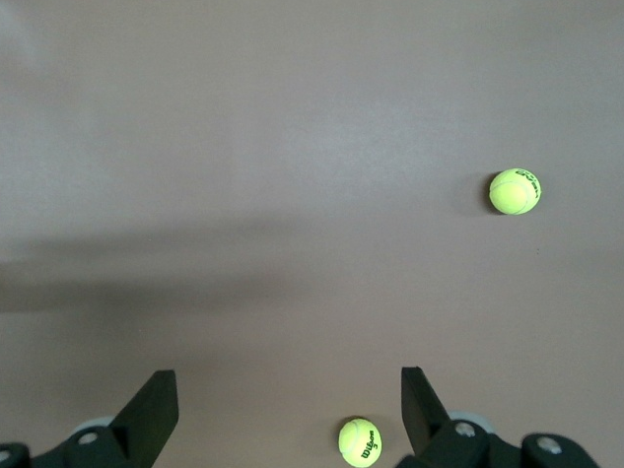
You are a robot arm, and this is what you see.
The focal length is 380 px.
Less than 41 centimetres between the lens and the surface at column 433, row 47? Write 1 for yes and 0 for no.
0
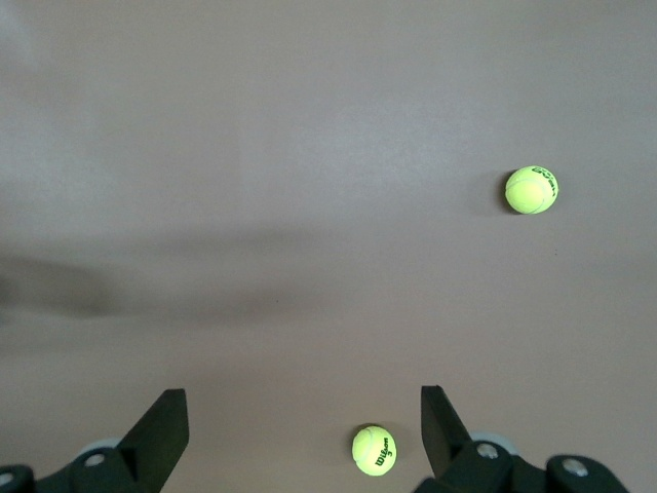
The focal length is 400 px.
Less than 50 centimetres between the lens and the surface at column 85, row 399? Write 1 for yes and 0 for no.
0
